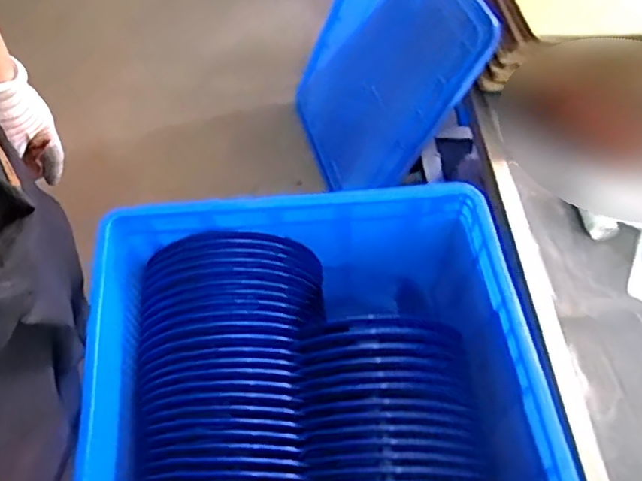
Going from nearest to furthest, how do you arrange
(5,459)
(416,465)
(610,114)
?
(5,459)
(416,465)
(610,114)

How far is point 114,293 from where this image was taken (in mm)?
919

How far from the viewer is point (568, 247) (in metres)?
0.916

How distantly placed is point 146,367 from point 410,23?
2.631ft

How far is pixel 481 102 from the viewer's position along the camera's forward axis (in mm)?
1060

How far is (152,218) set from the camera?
91.9 centimetres

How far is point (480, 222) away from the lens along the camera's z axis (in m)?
0.885

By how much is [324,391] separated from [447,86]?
1.912ft

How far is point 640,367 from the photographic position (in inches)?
31.93

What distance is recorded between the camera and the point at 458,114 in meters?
1.340

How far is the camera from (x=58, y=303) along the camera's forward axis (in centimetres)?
56.1

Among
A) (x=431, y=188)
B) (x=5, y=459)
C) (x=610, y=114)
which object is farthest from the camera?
(x=610, y=114)

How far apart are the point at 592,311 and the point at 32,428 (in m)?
0.737

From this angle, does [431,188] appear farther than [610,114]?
No

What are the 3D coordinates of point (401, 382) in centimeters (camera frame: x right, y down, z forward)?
(10.3, 19.5, 84.4)

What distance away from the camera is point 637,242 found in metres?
0.918

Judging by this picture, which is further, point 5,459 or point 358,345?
point 358,345

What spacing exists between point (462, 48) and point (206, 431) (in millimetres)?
747

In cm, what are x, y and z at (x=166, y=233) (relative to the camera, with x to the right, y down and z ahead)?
(-26.5, -1.3, 95.2)

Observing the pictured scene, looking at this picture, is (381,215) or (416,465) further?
(381,215)

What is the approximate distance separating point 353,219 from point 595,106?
43.4 centimetres

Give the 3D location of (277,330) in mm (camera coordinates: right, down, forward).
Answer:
(-73, 137, 899)

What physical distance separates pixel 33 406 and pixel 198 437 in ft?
0.865
